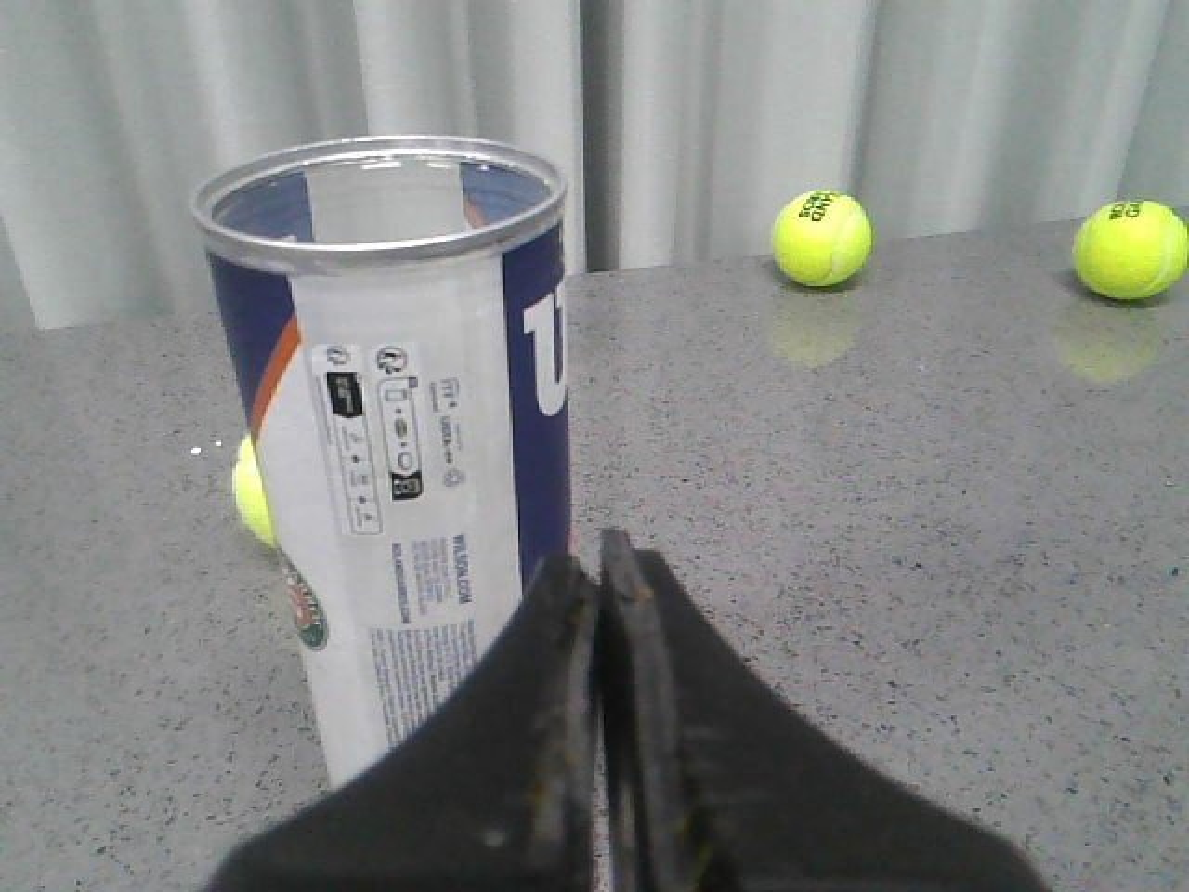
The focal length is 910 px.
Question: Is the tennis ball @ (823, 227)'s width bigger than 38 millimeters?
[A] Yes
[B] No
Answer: A

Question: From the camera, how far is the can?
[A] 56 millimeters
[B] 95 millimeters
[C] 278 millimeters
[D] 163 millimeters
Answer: D

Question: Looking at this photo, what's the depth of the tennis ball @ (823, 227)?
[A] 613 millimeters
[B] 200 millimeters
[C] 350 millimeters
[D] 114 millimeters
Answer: A

